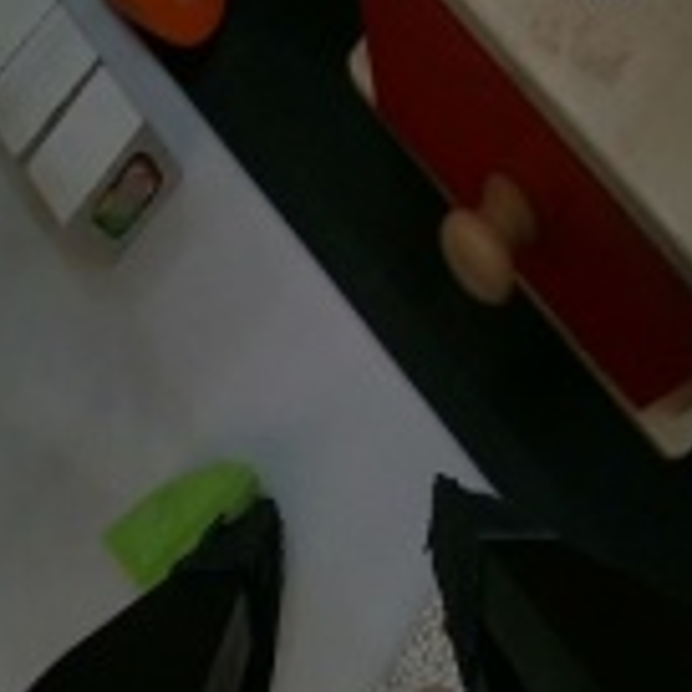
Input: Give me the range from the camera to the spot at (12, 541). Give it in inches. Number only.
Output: 9.7
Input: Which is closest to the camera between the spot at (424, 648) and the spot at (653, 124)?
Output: spot at (653, 124)
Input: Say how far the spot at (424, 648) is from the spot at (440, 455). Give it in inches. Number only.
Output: 1.7
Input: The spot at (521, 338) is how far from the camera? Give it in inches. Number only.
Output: 9.6
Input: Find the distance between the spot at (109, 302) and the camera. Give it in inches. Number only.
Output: 10.1
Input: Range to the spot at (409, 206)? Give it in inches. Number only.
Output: 10.0
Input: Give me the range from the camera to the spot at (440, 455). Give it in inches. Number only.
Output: 9.3
